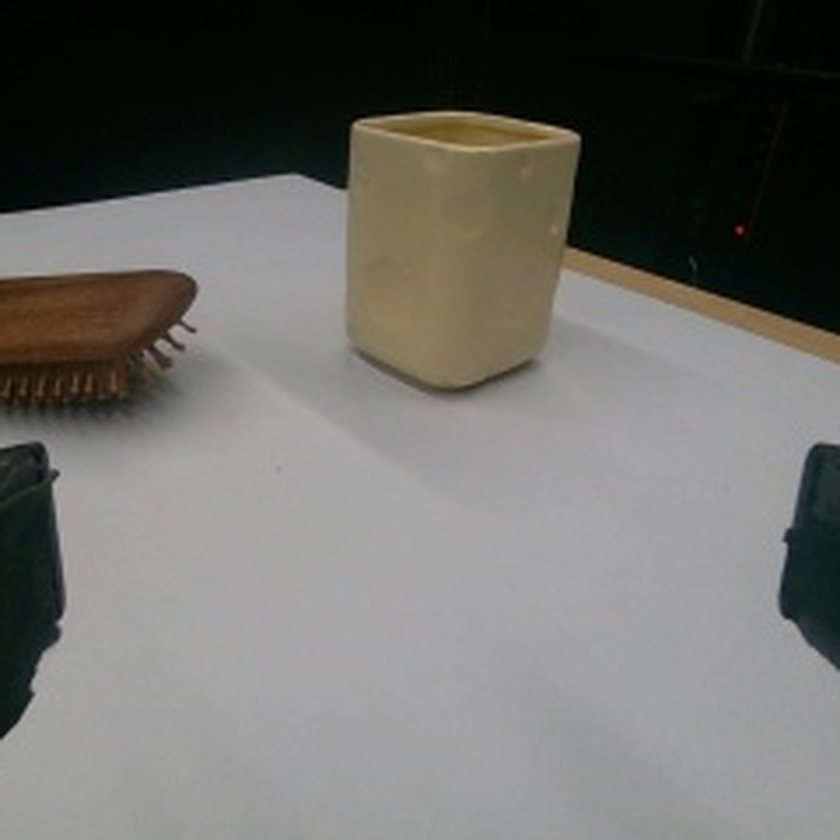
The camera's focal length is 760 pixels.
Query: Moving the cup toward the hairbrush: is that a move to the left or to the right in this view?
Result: left
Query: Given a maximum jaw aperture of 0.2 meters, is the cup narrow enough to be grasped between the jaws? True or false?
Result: true
